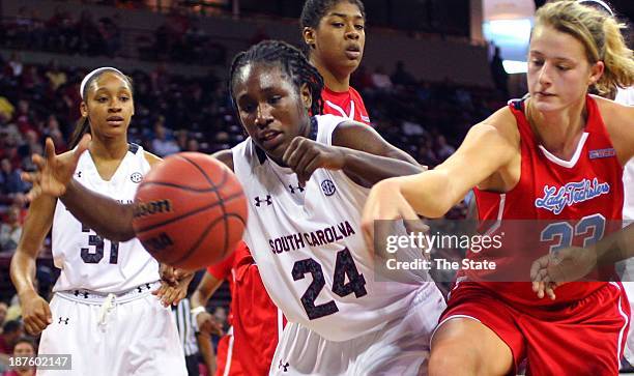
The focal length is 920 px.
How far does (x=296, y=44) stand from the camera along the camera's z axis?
19.3m

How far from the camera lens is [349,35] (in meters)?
4.94

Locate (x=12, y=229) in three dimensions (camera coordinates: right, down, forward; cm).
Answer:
(-344, 47, 1041)

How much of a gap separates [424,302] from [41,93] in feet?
39.6

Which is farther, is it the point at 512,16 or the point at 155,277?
the point at 512,16

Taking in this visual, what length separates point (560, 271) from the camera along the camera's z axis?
318cm

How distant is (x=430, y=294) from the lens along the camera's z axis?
3.70 m

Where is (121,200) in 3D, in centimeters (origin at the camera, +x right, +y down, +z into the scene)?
(-103, 7, 485)

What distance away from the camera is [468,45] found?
22.0 metres

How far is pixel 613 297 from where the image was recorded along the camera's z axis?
360 centimetres

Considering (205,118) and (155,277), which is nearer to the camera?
(155,277)

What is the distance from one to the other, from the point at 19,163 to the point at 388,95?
882 centimetres

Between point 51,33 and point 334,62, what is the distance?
12.2 meters

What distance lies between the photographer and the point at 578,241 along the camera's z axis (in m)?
3.41

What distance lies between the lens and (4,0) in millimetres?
16656

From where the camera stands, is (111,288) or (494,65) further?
(494,65)

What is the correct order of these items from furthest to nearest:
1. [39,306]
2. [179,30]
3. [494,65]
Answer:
1. [494,65]
2. [179,30]
3. [39,306]

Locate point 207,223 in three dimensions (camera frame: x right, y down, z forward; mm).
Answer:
(-366, 118, 3084)

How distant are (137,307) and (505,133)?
2.28m

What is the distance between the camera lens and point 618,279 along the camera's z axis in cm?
372

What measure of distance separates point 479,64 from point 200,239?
64.4 feet

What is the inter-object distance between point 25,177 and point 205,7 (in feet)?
53.8

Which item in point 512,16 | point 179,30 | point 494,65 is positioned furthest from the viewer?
point 494,65
